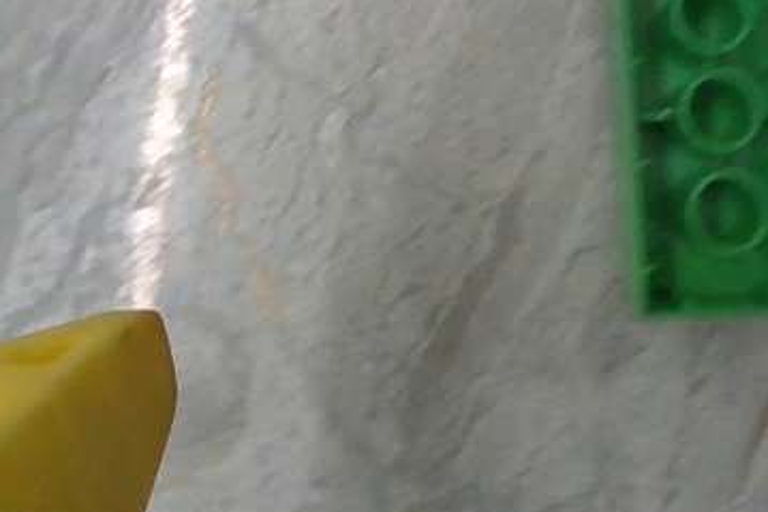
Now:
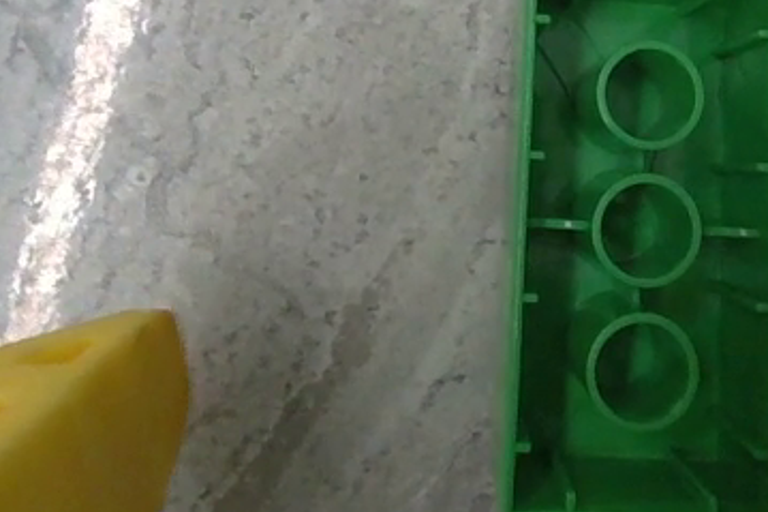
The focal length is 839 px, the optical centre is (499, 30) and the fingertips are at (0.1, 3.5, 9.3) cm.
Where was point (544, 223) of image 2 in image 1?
[645, 117]
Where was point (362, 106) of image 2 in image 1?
[493, 54]
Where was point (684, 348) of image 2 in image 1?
[759, 191]
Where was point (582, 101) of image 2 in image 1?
[660, 32]
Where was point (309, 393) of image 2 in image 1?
[479, 268]
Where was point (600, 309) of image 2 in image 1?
[691, 180]
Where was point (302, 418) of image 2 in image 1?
[476, 287]
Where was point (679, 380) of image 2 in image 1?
[757, 216]
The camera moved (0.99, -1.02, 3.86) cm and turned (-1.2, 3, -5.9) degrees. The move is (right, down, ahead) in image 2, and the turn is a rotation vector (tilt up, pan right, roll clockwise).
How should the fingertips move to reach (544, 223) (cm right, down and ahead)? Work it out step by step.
Same point in image 1: (645, 117)
Lens distortion: small
Corrected for the turn = (645, 117) rotated by (1.2, -3, 5.9) degrees = (591, 111)
Disparity in y = 111 - 223 = -112 px
Pixels from centre = 111 - 30 = 81 px
Depth = (focal length × move down - pixels from centre × move ahead) / disparity = (839 × (-1.02) - 81 × 3.86) / (-112) = (-855.78 - 312.66) / (-112) = -1168.44 / (-112) = 10.4 cm
Right of the camera = (x - centre x) × depth / focal length = (544 - 499) × 10.4 / 839 = 0.6 cm
Down from the camera = (y - centre y) × depth / focal length = (223 - 30) × 10.4 / 839 = 2.4 cm
Offset = (right, down, depth) - fingertips = (0.6, 2.4, 10.4) - (0.1, 3.5, 9.3) = (0.5, -1.1, 1.1) cm
Is that point where the fingertips would close? maybe
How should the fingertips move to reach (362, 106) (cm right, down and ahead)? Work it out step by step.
Same point in image 1: (493, 54)
Lens distortion: small
Corrected for the turn = (493, 54) rotated by (1.2, -3, 5.9) degrees = (448, 33)
Disparity in x = 448 - 362 = 86 px
Pixels from centre = 448 - 499 = -51 px
Depth = (focal length × move right - pixels from centre × move ahead) / disparity = (839 × 0.99 - (-51) × 3.86) / 86 = (830.61 - (-196.86)) / 86 = 1027.47 / 86 = 11.9 cm
Right of the camera = (x - centre x) × depth / focal length = (362 - 499) × 11.9 / 839 = -1.9 cm
Down from the camera = (y - centre y) × depth / focal length = (106 - 30) × 11.9 / 839 = 1.1 cm
Offset = (right, down, depth) - fingertips = (-1.9, 1.1, 11.9) - (0.1, 3.5, 9.3) = (-2.0, -2.4, 2.6) cm
Is that point where the fingertips would close? no
